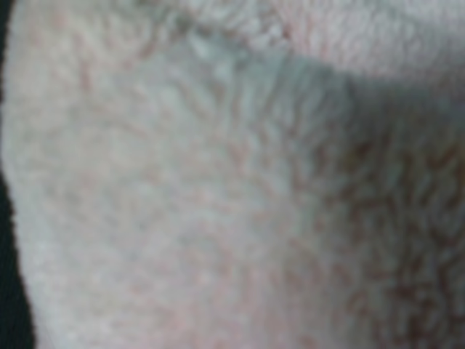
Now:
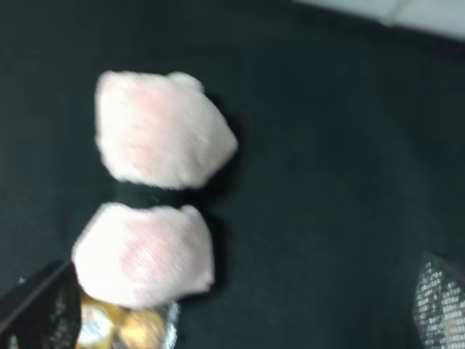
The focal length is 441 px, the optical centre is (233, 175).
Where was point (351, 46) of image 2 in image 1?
out of view
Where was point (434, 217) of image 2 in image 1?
out of view
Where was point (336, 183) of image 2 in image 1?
out of view
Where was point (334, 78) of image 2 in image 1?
out of view
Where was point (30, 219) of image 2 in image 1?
out of view
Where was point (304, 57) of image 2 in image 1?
out of view
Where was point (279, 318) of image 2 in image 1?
out of view
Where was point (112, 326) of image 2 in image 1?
out of view
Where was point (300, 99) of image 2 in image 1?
out of view
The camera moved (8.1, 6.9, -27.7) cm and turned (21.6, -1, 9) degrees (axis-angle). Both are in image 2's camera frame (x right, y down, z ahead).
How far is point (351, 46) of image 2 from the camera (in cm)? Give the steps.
In image 1: out of view, so can't triangulate
Estimated depth: about 40.3 cm
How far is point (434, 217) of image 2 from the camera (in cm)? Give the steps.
In image 1: out of view, so can't triangulate
Estimated depth: about 39.8 cm
